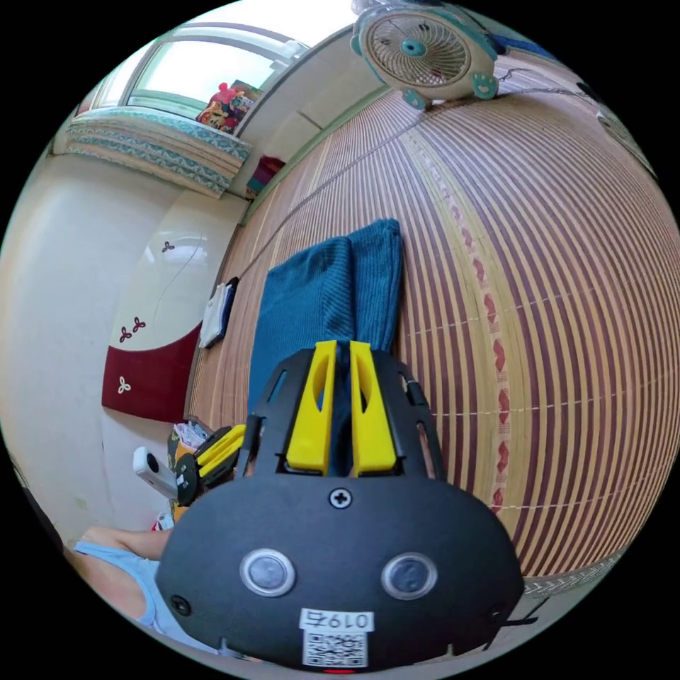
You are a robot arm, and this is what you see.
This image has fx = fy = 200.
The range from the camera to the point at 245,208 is 1471 mm.
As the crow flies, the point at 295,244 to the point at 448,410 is 491 mm.
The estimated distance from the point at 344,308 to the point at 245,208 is 1964 mm.
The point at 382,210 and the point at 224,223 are 1709 mm apart.
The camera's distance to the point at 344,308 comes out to 234 mm.
